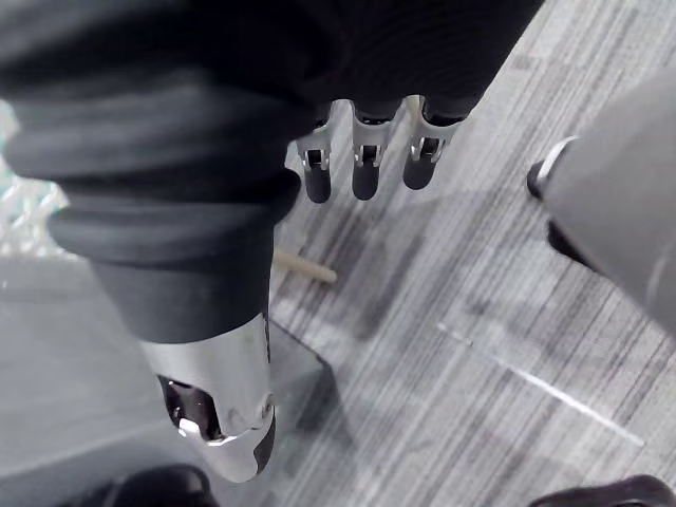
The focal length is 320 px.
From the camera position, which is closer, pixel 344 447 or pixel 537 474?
pixel 537 474

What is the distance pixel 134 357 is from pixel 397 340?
42.6cm

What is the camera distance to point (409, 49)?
6.1cm

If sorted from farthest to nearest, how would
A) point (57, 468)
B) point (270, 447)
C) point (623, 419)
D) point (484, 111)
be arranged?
point (484, 111) → point (623, 419) → point (57, 468) → point (270, 447)

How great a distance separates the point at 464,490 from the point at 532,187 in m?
0.52

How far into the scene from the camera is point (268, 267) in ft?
0.21

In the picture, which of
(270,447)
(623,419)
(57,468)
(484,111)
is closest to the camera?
(270,447)

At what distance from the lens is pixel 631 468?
1.445 ft

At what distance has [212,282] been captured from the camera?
5.4cm

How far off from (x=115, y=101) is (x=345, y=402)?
0.66m

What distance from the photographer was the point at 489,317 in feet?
1.78

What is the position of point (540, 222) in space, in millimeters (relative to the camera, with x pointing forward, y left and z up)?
(533, -353, 73)

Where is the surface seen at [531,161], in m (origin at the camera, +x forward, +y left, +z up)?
(0.551, -0.351, 0.182)

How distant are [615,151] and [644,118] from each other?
15 mm

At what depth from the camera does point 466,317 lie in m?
0.56

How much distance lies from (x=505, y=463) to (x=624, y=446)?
165mm

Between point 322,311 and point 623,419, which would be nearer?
point 623,419

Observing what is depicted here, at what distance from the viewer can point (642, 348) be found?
45.6 centimetres

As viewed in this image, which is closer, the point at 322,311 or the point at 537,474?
the point at 537,474

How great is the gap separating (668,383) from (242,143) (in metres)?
0.66

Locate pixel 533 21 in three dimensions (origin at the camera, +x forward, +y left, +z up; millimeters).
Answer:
(581, -378, 452)

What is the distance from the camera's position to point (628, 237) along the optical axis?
132mm

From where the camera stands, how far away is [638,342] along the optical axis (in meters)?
0.46
